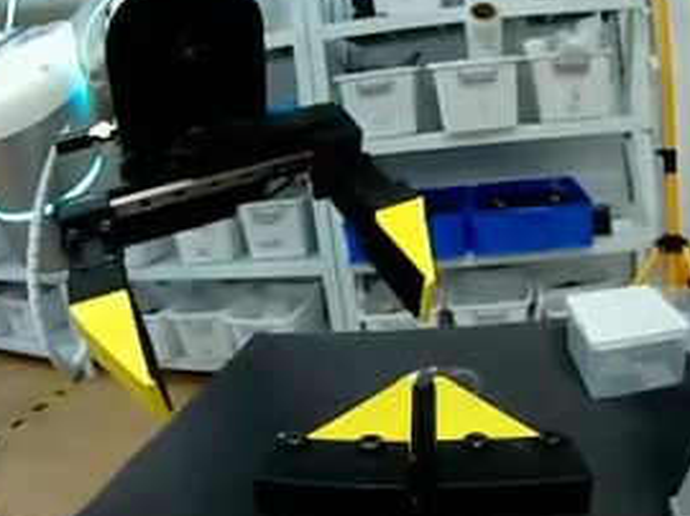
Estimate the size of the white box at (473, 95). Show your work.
Actual span ≈ 24.7 cm
Edge pixels: (439, 97), (516, 93)
Apparent span = sqrt((516 - 439)^2 + (97 - 93)^2) = 77 px
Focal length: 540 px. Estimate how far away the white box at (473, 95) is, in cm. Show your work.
Distance from the camera = focal length * actual span / apparent span = 540 * 24.7 / 77 = 173.2 cm
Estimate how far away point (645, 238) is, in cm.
180.8
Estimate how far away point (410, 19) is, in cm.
176.9
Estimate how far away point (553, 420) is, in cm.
45.8
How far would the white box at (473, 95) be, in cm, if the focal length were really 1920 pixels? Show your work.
Distance from the camera = focal length * actual span / apparent span = 1920 * 24.7 / 77 = 615.9 cm
